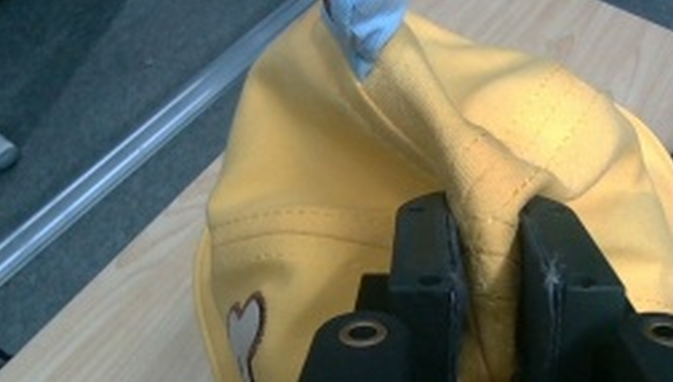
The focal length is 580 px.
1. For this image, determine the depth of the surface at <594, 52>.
541 millimetres.
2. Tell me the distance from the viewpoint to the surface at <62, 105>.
1457 millimetres.
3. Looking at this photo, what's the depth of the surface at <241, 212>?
141 millimetres.
